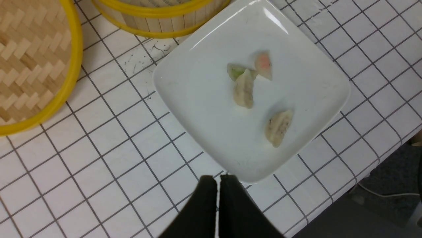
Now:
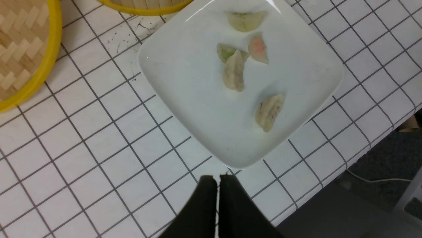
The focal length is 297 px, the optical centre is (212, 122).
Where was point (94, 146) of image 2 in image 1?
[111, 162]
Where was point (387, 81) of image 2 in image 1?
[394, 96]
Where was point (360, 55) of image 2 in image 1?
[367, 71]
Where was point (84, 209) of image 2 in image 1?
[101, 222]
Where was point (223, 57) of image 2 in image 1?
[233, 76]
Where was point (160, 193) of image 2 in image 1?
[173, 207]
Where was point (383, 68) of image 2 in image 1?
[390, 84]
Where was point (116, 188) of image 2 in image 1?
[131, 202]
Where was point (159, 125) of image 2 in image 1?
[173, 141]
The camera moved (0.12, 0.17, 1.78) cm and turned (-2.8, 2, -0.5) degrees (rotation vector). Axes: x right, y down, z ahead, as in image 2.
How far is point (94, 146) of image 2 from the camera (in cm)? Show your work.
Match in image 1: (111, 162)
Lens distortion: small
With the camera's turn undone = (111, 162) rotated by (2.8, -2, 0.5) degrees = (100, 147)
Disparity in x = 100 − 94 = 6 px, too small to triangulate
Depth ≈ 40.8 cm
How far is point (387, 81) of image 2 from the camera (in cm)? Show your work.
Match in image 1: (394, 96)
Lens distortion: small
With the camera's turn undone = (394, 96) rotated by (2.8, -2, 0.5) degrees = (381, 84)
Disparity in x = 381 − 387 = -6 px, too small to triangulate
Depth ≈ 45.7 cm
